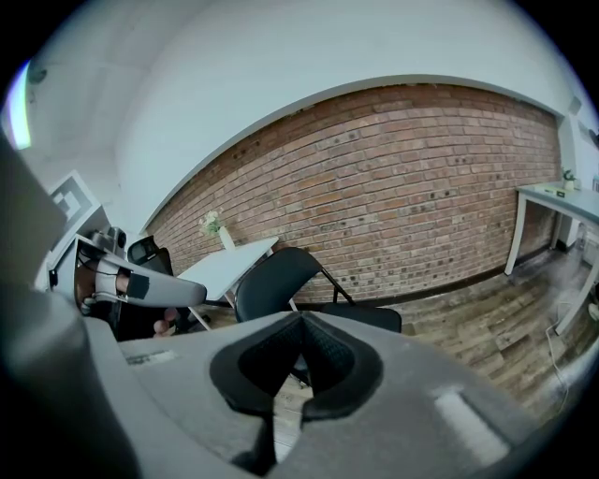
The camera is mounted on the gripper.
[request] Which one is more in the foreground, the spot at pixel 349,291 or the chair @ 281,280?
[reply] the chair @ 281,280
